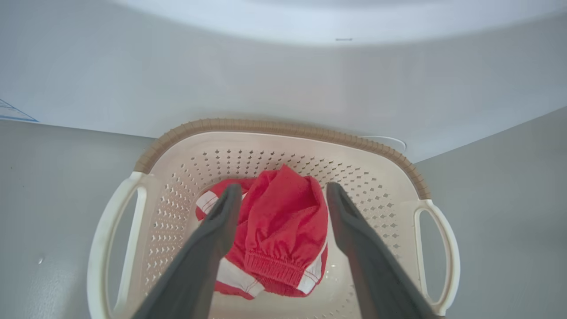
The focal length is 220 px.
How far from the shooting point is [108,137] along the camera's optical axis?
0.295m

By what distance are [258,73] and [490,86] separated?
18.4 cm

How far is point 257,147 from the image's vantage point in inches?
9.43

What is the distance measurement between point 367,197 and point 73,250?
363 millimetres

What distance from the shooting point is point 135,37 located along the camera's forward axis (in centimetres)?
13.3

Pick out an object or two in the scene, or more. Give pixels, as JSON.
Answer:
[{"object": "cream basket", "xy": [274, 126]}, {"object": "red clothes", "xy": [279, 231]}]

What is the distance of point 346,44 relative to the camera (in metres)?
0.137

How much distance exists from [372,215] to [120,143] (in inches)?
13.69

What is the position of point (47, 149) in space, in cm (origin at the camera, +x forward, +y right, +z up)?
(27.2, -31.8, 0.7)

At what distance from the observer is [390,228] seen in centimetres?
23.0

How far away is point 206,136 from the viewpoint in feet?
0.700

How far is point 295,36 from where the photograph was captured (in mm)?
134

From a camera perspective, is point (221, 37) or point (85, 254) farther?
point (85, 254)

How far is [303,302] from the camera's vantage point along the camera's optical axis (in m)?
0.278

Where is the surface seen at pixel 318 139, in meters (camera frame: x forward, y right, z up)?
(0.224, 0.036, 0.015)

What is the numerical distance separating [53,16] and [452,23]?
0.765ft

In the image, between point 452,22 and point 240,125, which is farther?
point 240,125

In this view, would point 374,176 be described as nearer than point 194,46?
No
